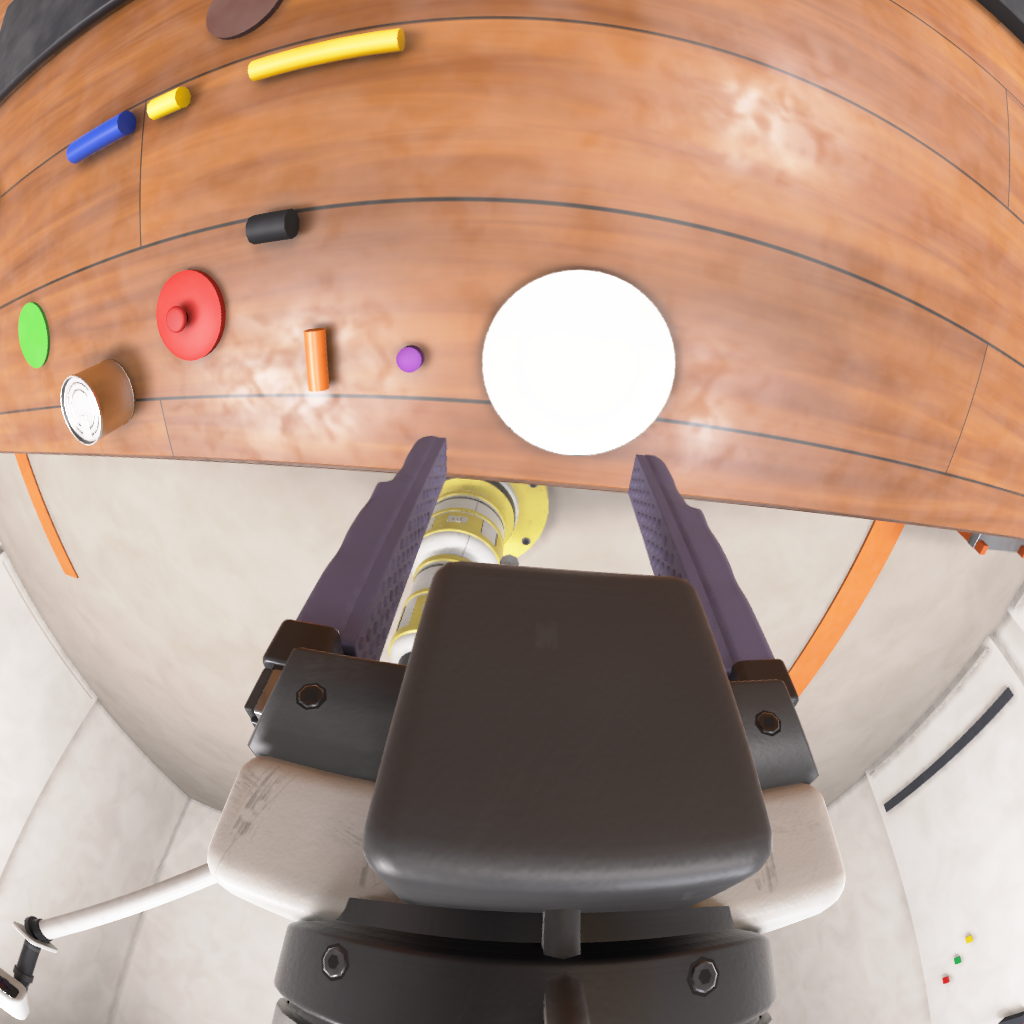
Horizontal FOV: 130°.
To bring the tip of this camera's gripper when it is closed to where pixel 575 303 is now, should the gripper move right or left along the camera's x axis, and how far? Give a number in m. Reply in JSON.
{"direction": "right", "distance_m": 0.030}

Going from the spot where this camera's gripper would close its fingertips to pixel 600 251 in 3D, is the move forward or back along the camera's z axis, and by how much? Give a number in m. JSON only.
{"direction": "forward", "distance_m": 0.083}

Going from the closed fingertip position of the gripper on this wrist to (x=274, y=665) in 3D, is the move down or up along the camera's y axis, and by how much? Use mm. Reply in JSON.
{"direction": "down", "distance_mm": 45}

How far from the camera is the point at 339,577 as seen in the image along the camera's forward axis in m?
0.093

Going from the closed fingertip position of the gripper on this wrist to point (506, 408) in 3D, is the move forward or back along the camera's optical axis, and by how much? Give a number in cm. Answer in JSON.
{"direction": "forward", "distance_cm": 13.7}

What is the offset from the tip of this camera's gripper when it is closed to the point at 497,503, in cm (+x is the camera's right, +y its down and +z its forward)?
(-4.7, -0.4, 96.8)

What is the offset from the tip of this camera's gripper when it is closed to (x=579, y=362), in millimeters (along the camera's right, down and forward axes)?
(34, -82, 119)

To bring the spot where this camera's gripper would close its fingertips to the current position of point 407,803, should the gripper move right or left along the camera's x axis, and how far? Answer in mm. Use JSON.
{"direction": "left", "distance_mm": 18}

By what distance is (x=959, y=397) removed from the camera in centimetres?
26.2

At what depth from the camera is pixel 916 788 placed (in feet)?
5.688

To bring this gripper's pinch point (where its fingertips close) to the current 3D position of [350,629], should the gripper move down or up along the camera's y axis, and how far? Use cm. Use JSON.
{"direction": "down", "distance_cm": 4.0}

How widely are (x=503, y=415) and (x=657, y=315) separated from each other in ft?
0.408

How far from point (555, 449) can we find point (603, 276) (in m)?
0.125

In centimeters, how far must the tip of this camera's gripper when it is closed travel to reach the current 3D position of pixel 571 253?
17.2

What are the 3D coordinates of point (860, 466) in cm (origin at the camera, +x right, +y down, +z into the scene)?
(30.3, -4.0, 31.1)

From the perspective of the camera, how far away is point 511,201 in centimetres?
23.7

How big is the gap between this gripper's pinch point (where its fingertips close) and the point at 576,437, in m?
0.153

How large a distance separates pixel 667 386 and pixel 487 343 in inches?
4.89

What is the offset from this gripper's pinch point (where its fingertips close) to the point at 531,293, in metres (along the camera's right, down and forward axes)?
(0.002, -0.120, 0.094)

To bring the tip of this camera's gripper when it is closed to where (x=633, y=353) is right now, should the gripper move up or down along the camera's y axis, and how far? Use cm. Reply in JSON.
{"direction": "up", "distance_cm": 8.7}
